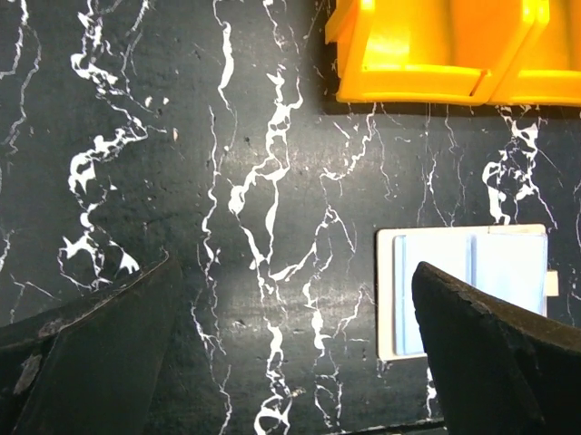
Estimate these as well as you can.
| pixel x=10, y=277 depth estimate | 26.0 centimetres |
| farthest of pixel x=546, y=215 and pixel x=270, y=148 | pixel x=546, y=215 |
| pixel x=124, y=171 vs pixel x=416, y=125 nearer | pixel x=124, y=171 |
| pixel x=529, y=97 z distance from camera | 30.0 centimetres |
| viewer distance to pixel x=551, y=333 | 7.6 centimetres |
